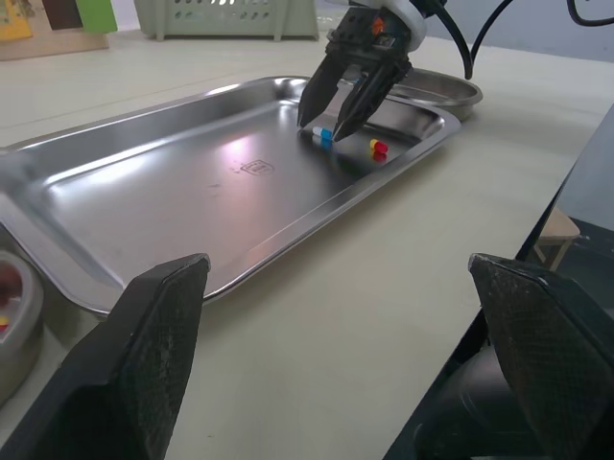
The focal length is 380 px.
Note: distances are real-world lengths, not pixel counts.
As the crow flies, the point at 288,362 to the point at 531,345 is 0.093 m.
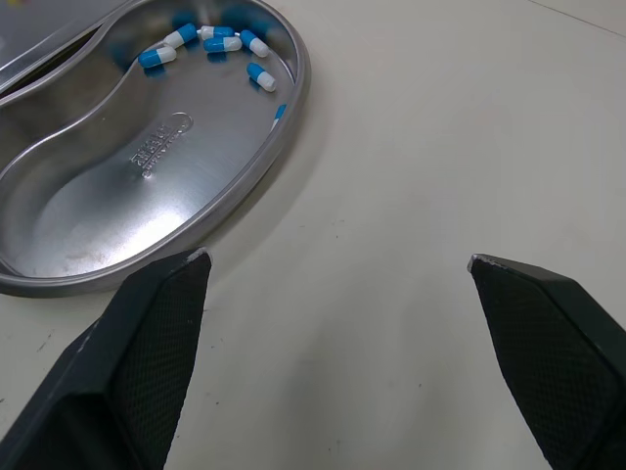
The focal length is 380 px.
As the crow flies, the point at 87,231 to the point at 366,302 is 0.124 m.
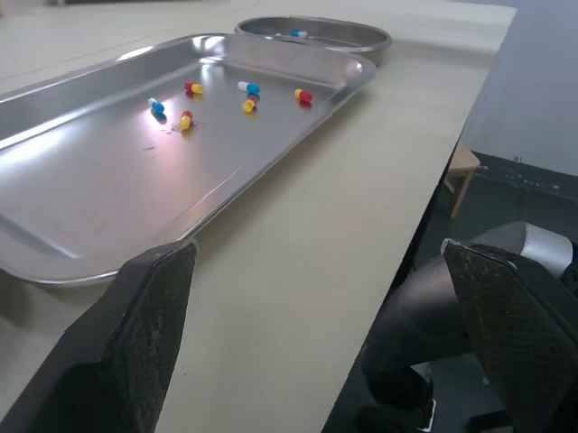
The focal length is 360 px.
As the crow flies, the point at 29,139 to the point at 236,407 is 0.245 m.
